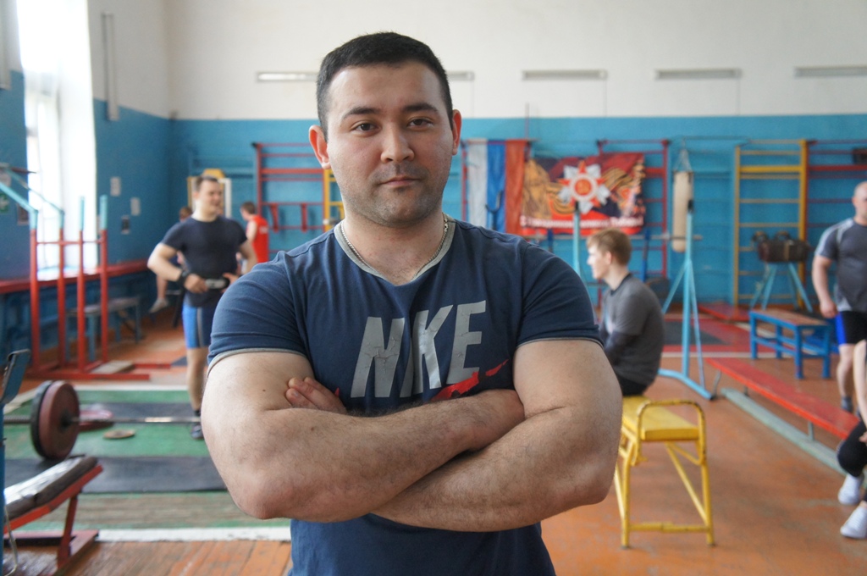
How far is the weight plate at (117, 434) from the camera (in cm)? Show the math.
Opposite edges: (103, 435), (135, 434)
Real size ≈ 21.0 cm
Size in pixels = sqrt((135 - 103)^2 + (435 - 434)^2) = 32 px
Focal length ≈ 960 px
Distance from the camera = focal length * real size / size in pixels = 960 * 21.0 / 32 = 630.0 cm
